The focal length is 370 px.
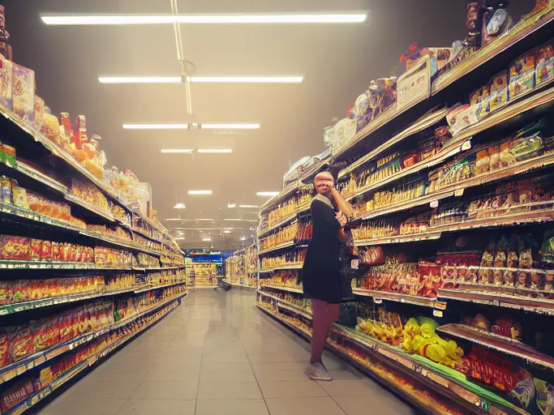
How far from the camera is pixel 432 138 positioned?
9.25ft

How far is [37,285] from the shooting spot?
2.70 meters

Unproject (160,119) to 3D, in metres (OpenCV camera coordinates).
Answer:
(-2.47, -1.86, 7.82)

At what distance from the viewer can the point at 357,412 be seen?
2.55 meters

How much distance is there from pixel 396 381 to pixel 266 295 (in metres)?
5.99

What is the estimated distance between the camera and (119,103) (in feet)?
23.0

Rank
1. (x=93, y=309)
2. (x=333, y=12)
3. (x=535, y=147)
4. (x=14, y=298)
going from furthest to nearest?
(x=333, y=12), (x=93, y=309), (x=14, y=298), (x=535, y=147)

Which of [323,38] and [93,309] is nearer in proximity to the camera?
[93,309]

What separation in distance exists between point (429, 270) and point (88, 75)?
5873mm

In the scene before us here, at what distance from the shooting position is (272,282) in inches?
302

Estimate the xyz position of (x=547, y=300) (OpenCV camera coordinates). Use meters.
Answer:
(1.20, 0.41, 1.65)

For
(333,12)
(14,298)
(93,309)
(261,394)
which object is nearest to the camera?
(14,298)

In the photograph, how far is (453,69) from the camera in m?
2.35

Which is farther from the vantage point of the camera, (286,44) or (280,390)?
(286,44)

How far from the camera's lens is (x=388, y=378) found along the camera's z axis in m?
2.92

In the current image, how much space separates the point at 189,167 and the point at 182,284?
16.1ft

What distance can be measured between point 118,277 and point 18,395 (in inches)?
103

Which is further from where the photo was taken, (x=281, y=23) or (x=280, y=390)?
(x=281, y=23)

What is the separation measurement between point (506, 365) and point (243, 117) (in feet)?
21.8

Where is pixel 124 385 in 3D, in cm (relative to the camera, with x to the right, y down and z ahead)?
(-131, 153, 319)

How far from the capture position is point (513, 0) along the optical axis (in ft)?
13.9

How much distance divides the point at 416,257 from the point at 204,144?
6.86 meters

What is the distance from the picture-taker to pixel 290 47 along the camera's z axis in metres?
5.34
